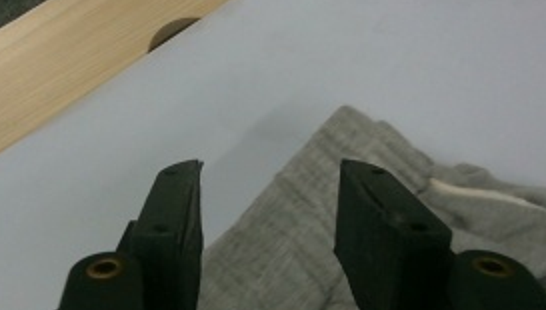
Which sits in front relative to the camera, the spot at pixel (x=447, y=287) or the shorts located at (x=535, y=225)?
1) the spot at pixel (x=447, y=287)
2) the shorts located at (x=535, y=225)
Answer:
1)
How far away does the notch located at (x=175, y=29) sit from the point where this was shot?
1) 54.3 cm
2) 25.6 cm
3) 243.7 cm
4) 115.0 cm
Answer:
2)
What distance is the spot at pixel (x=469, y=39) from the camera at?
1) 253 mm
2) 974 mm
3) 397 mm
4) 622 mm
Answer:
1)
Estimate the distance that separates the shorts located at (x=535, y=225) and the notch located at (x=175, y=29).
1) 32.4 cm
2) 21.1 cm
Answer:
2)
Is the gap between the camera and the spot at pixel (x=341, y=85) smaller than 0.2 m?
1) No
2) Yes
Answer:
1)
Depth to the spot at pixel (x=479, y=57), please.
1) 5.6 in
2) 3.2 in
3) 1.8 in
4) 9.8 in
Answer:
4)
